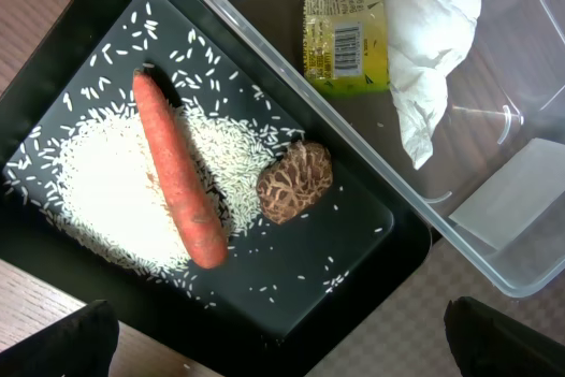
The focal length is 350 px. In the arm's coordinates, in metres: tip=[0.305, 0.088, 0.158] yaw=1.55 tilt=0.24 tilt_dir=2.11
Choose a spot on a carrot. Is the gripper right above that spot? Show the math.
Carrot: pixel (198, 223)
Spot straight below the gripper: (234, 166)
Error right in the picture ≈ -0.026 m
Error up in the picture ≈ -0.031 m
Picture right, in the arm's axes = (cos(yaw), sin(yaw)) = (cos(1.55), sin(1.55)) = (0.021, 1.000)
Picture up, in the arm's axes = (-sin(yaw), cos(yaw)) = (-1.000, 0.021)
Move = error right * picture right + error up * picture up = -0.026 * (0.021, 1.000) + (-0.031) * (-1.000, 0.021) = (0.030, -0.027) m
New position = tip + move = (0.305, 0.088) + (0.030, -0.027) = (0.335, 0.061) m
Distance to move = sqrt(0.030^2 + (-0.027)^2) = 0.040 m
Lined up (within 0.02 m)? 0.040 >= 0.02, so no
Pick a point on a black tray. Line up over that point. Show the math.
Black tray: pixel (260, 339)
Spot straight below the gripper: (234, 166)
Error right in the picture ≈ 0.018 m
Error up in the picture ≈ -0.160 m
Picture right, in the arm's axes = (cos(yaw), sin(yaw)) = (cos(1.55), sin(1.55)) = (0.021, 1.000)
Picture up, in the arm's axes = (-sin(yaw), cos(yaw)) = (-1.000, 0.021)
Move = error right * picture right + error up * picture up = 0.018 * (0.021, 1.000) + (-0.160) * (-1.000, 0.021) = (0.160, 0.015) m
New position = tip + move = (0.305, 0.088) + (0.160, 0.015) = (0.465, 0.103) m
Distance to move = sqrt(0.160^2 + 0.015^2) = 0.161 m
Lined up already (within 0.02 m)? 0.161 >= 0.02, so no
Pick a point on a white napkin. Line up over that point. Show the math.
White napkin: pixel (432, 25)
Spot straight below the gripper: (234, 166)
Error right in the picture ≈ 0.125 m
Error up in the picture ≈ 0.095 m
Picture right, in the arm's axes = (cos(yaw), sin(yaw)) = (cos(1.55), sin(1.55)) = (0.021, 1.000)
Picture up, in the arm's axes = (-sin(yaw), cos(yaw)) = (-1.000, 0.021)
Move = error right * picture right + error up * picture up = 0.125 * (0.021, 1.000) + 0.095 * (-1.000, 0.021) = (-0.092, 0.127) m
New position = tip + move = (0.305, 0.088) + (-0.092, 0.127) = (0.213, 0.215) m
Distance to move = sqrt((-0.092)^2 + 0.127^2) = 0.157 m
Lined up already (within 0.02 m)? 0.157 >= 0.02, so no
